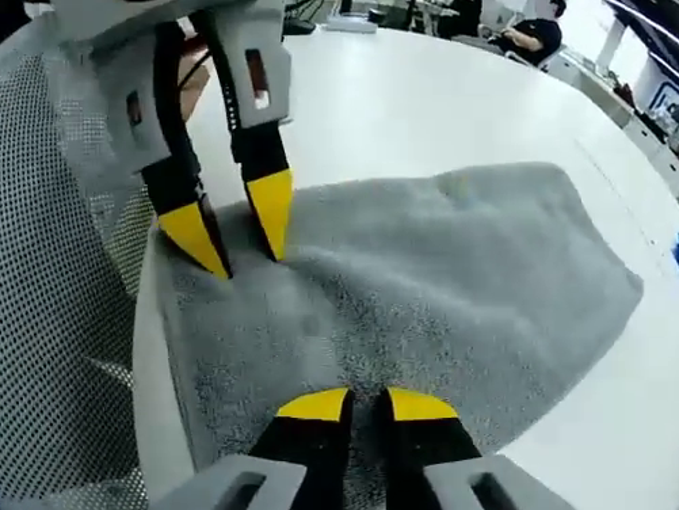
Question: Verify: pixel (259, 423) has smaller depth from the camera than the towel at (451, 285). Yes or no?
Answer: Yes

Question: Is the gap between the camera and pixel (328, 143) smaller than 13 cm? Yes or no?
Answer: No

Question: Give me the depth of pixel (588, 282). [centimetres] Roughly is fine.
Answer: 17

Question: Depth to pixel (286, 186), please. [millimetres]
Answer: 128

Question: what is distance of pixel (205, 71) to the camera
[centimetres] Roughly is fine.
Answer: 70

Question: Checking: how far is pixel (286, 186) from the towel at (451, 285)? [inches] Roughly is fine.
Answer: 4

